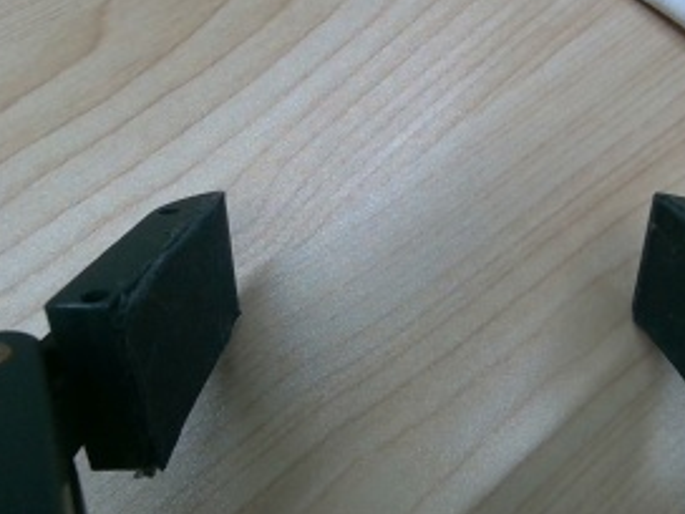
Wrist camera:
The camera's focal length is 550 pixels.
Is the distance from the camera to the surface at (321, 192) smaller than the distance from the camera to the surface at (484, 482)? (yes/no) No.
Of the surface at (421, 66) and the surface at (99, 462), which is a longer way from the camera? The surface at (421, 66) lies farther out.
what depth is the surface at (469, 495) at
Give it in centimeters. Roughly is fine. Maybe 9 centimeters.
